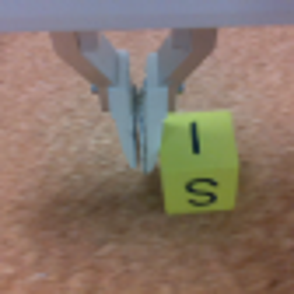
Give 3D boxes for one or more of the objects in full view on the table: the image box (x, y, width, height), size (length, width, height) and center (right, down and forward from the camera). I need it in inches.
1. yellow letter cube: [161, 112, 77, 102], [1.4, 1.3, 1.4], [1.0, 0.3, 7.1] in

